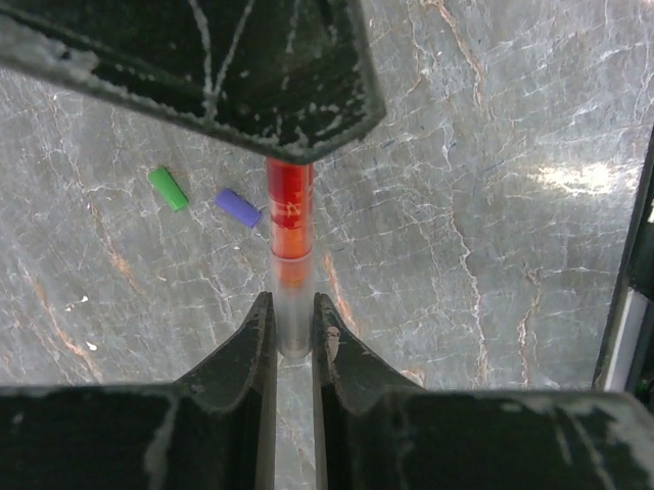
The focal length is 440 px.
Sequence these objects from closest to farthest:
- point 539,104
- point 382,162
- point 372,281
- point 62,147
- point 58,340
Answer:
point 539,104
point 382,162
point 372,281
point 62,147
point 58,340

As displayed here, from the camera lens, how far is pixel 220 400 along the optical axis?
64mm

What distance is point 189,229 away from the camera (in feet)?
1.016

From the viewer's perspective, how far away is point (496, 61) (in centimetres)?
22.9

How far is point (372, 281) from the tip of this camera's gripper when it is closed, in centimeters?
14.4

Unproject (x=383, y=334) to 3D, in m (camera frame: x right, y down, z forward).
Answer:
(0.038, 0.060, 0.299)

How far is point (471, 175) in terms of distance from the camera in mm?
250

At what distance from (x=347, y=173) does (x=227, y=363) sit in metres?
0.196

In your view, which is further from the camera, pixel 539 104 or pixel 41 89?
pixel 41 89

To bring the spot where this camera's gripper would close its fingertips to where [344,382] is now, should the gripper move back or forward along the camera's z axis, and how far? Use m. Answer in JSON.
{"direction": "back", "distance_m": 0.072}

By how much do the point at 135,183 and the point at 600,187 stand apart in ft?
0.946

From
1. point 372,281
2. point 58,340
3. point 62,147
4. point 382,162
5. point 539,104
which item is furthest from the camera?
point 58,340

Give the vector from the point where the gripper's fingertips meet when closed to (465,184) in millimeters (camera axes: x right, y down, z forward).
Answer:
(88, -53, 104)

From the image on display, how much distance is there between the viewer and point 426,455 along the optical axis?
0.032 m

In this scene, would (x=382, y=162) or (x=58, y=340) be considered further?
(x=58, y=340)

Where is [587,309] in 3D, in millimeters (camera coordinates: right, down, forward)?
(149, 37, 260)

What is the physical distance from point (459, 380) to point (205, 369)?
0.248m

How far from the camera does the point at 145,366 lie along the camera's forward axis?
0.368 meters

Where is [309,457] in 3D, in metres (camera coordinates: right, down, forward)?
(-0.015, 0.172, 0.356)

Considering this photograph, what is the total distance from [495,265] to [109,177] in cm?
26.8

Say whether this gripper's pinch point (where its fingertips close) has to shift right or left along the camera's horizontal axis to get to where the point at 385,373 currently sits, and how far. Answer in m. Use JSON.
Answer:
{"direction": "right", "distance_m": 0.021}

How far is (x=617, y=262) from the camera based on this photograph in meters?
0.247

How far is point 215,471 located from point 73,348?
1.315 feet

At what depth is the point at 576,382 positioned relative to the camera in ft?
0.908

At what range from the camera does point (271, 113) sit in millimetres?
43

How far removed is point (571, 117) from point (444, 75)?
0.221 ft
